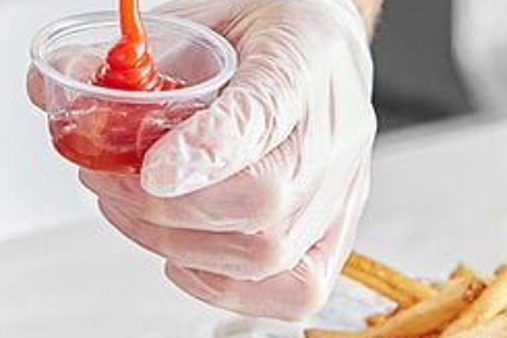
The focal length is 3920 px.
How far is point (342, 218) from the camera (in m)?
1.399
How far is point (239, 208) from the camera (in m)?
1.319
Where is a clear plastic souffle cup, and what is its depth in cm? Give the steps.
Location: (116, 108)
Edges: (42, 104), (234, 59)
Apparent span = √((234 − 42)² + (104 − 59)²) = 197 px
Physical span ≈ 6.5 cm
Depth = focal length × physical span ÷ apparent span = 3920 × 6.5 ÷ 197 = 129.3 cm
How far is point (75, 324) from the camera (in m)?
1.565
